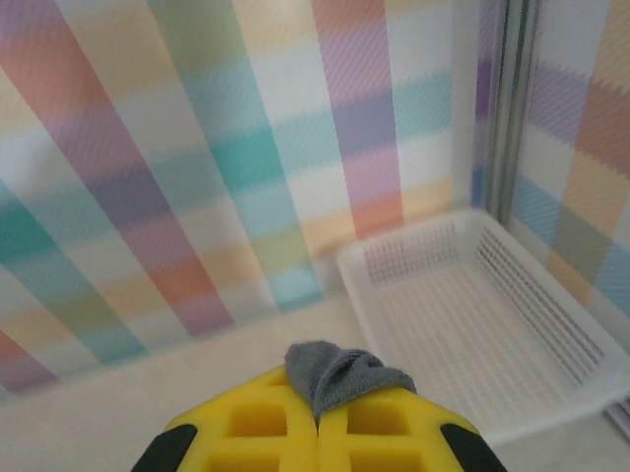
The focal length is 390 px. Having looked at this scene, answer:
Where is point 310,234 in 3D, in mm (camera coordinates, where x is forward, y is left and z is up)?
(652, 0, 5)

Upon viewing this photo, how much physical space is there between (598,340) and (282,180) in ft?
1.475

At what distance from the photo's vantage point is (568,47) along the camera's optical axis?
1.485 feet

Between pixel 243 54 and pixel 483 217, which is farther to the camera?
pixel 483 217

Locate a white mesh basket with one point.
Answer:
(409, 258)

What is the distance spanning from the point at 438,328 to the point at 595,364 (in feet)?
0.684

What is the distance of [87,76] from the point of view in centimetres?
44.2

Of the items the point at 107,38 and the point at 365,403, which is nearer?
the point at 365,403

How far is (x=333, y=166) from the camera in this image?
58.4 cm

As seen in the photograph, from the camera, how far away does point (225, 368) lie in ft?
2.134

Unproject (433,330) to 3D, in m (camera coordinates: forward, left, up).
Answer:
(0.611, -0.195, -0.148)

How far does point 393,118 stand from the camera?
0.558 m

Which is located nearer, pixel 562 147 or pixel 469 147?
pixel 562 147

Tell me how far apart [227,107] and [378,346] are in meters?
0.367

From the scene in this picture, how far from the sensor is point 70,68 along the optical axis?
1.424ft

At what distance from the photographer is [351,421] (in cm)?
7.2

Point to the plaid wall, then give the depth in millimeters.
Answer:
(197, 147), 522 millimeters

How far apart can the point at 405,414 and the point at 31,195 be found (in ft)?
1.955

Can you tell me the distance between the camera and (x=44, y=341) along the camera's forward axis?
666 millimetres
